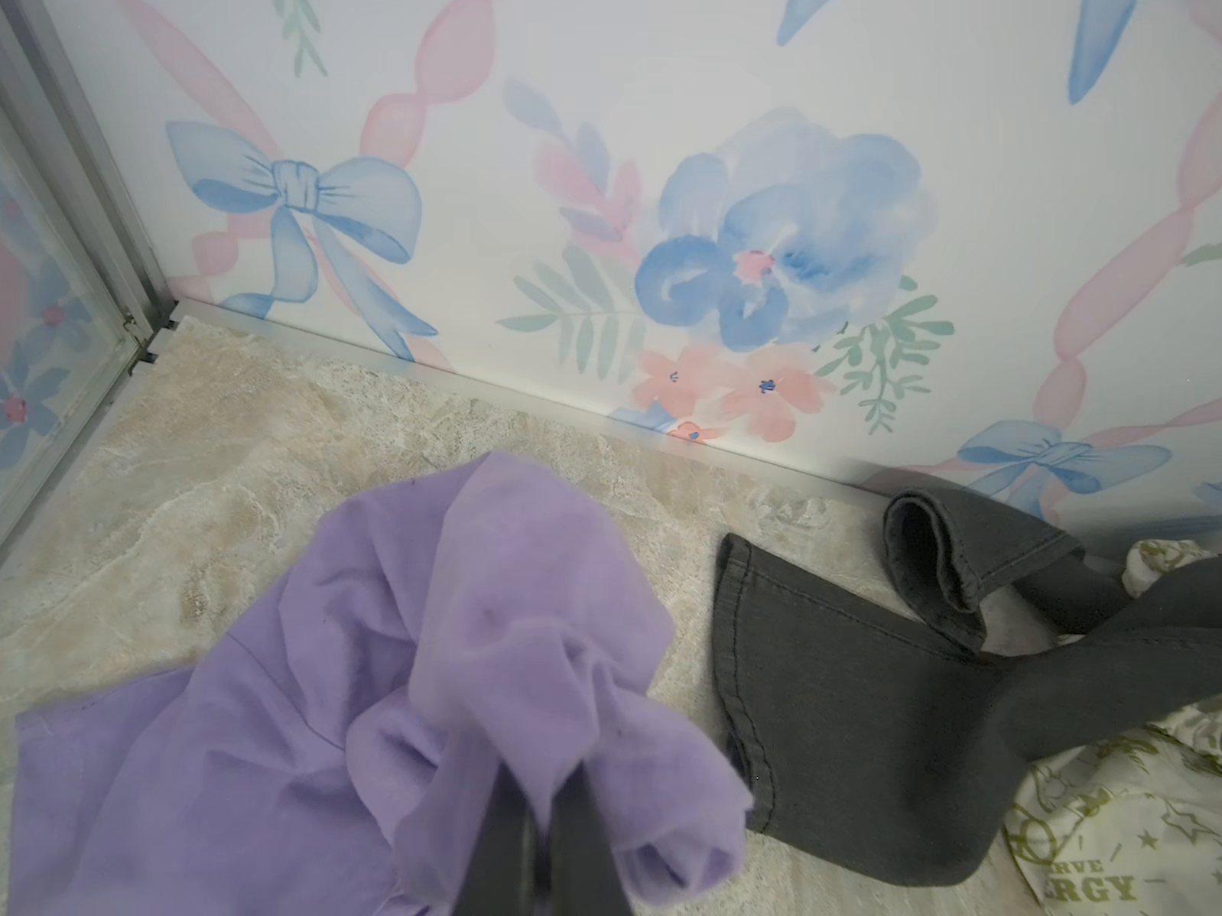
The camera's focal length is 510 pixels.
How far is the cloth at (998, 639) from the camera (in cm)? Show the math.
Actual size: about 21.1 cm
Edges: (998, 503), (998, 827)
Size in the image = 827 - 503 = 324 px
Depth = focal length * actual size / size in the image = 510 * 21.1 / 324 = 33.2 cm
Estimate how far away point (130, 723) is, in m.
0.239
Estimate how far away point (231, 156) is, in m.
0.290
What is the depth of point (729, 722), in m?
0.297
